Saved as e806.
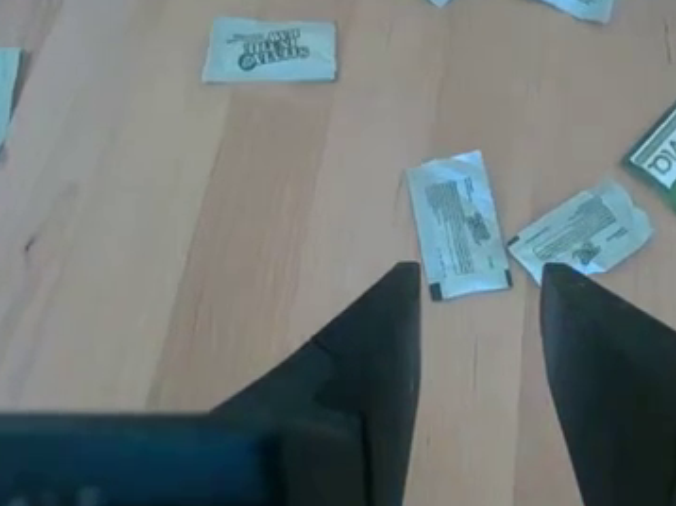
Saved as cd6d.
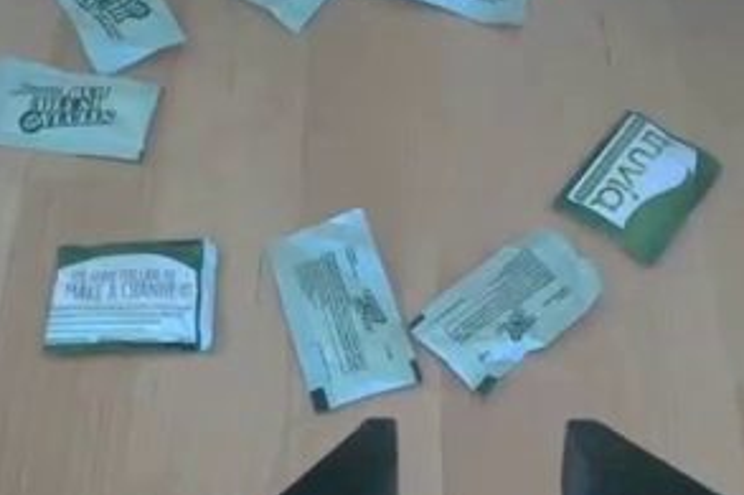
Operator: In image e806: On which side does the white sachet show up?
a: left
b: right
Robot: b
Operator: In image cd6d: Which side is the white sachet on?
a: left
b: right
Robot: a
